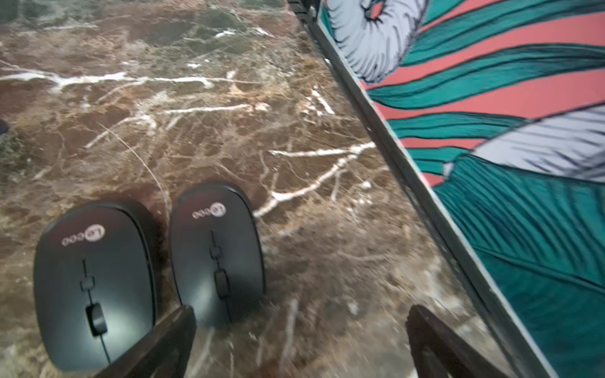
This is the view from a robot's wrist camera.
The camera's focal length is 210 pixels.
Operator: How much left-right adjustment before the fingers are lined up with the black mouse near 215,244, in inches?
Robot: 2.1 inches to the left
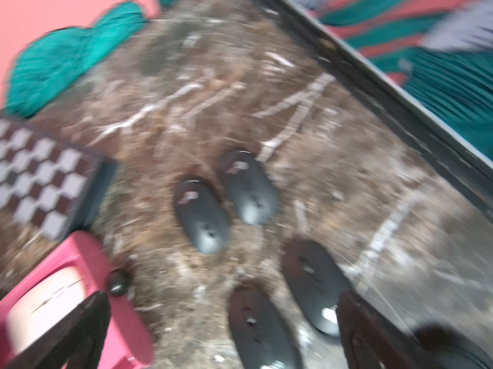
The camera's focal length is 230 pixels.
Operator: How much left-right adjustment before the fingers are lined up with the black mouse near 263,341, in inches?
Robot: 1.6 inches to the right
